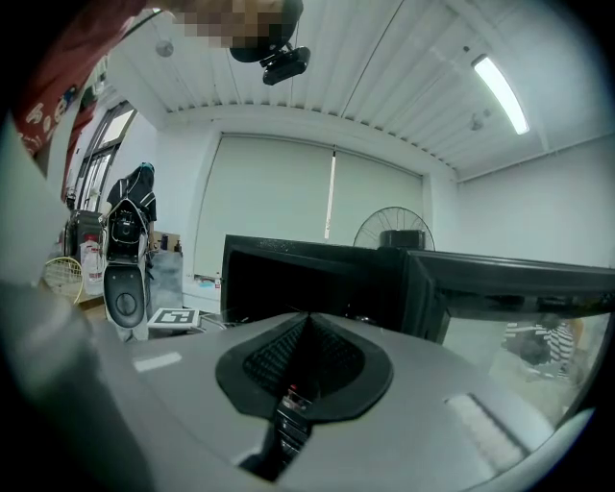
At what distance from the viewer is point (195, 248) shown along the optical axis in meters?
1.65

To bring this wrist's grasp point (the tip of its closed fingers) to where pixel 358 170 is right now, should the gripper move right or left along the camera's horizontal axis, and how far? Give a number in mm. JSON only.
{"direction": "right", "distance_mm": 739}

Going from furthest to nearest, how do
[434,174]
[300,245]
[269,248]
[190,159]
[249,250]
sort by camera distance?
[434,174]
[190,159]
[249,250]
[269,248]
[300,245]

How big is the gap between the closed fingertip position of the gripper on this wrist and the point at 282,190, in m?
1.89

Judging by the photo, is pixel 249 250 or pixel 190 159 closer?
pixel 249 250

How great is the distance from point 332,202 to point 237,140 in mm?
1661

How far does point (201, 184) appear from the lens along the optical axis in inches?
62.28

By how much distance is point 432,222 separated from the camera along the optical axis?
1.92m

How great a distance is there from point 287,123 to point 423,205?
250.6cm

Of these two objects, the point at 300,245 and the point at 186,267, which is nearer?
the point at 300,245

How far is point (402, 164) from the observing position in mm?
1990

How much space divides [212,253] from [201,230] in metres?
0.35

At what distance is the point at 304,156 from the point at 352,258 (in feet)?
6.92

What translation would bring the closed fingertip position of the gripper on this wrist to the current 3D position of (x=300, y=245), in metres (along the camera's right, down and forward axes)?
(-0.005, -0.050, 0.089)

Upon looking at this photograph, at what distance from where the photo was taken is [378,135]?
67.55 inches

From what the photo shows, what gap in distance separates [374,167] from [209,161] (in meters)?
2.42

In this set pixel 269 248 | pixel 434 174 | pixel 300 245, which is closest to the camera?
pixel 300 245

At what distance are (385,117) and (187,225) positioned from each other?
2911mm

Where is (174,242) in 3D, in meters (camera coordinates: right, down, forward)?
(-1.632, -0.012, 1.380)

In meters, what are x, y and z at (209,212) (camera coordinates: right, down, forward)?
(-1.316, -0.408, 1.682)

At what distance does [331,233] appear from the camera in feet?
6.23

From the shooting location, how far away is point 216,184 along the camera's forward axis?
5.560ft

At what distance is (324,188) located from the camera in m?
1.89

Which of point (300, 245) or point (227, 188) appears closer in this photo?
point (300, 245)

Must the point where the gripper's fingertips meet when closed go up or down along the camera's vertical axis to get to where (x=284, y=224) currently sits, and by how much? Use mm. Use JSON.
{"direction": "up", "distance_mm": 298}

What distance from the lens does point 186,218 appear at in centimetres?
146.2

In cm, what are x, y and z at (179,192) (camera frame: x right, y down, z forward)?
(-168.7, -66.2, 144.9)
